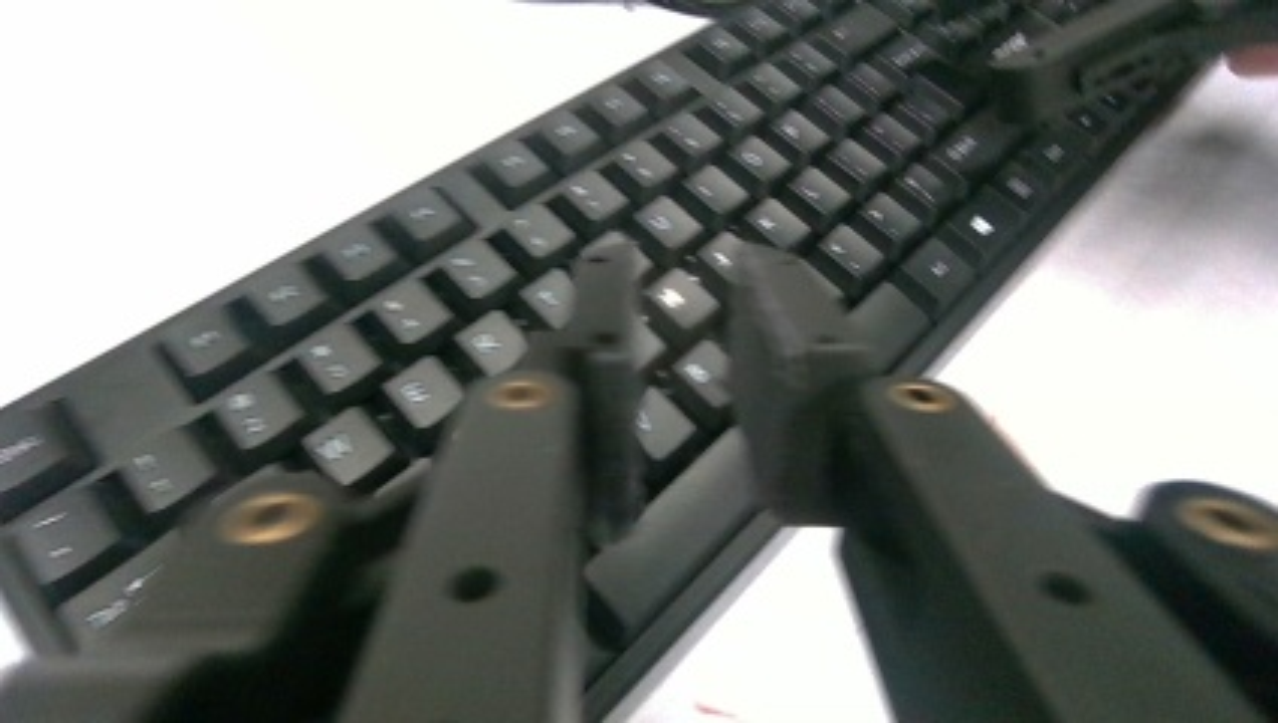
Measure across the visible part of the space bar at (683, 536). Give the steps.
Real span ≈ 1.6 cm
Opposite edges: (652, 505), (707, 561)
Apparent span = sqrt((707 - 652)^2 + (561 - 505)^2) = 78 px
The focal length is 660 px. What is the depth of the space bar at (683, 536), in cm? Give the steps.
Depth = focal length * real span / apparent span = 660 * 1.6 / 78 = 13.5 cm
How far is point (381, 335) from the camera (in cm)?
14.9
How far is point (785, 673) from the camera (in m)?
0.141
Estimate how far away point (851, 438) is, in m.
0.081
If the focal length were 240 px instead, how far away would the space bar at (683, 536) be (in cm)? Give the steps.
Depth = focal length * real span / apparent span = 240 * 1.6 / 78 = 4.9 cm
